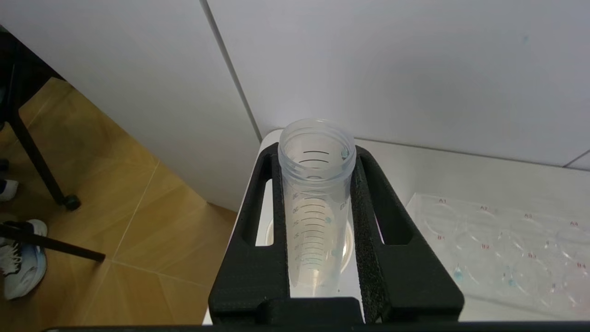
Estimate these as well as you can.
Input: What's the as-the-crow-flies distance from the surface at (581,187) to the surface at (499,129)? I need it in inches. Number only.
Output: 5
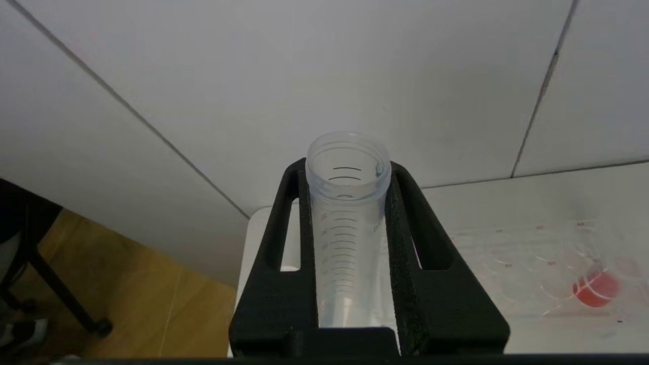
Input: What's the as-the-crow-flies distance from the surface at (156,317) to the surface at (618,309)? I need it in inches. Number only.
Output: 62
